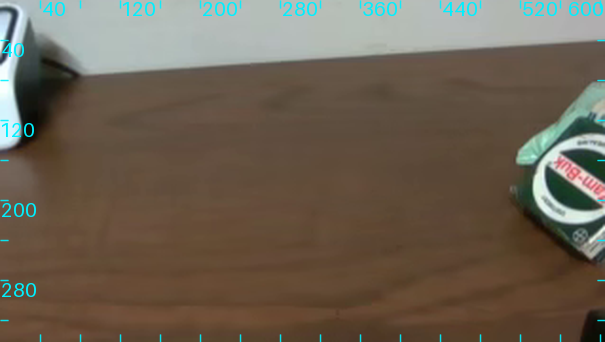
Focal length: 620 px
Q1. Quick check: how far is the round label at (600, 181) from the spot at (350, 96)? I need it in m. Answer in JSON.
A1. {"value_m": 0.239}

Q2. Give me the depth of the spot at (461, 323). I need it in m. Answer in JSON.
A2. {"value_m": 0.323}

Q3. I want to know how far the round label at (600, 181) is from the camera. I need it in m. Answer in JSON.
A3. {"value_m": 0.352}

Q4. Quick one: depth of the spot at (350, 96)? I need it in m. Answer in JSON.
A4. {"value_m": 0.544}

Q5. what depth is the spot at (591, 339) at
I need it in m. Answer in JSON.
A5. {"value_m": 0.095}

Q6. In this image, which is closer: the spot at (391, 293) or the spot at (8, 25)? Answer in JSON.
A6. {"value": "spot at (391, 293)"}

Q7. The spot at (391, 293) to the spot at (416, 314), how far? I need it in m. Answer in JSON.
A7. {"value_m": 0.019}

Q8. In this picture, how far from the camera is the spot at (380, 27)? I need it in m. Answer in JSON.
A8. {"value_m": 0.596}

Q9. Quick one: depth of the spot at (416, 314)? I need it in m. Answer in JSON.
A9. {"value_m": 0.328}

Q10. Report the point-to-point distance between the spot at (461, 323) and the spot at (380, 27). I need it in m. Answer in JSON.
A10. {"value_m": 0.347}

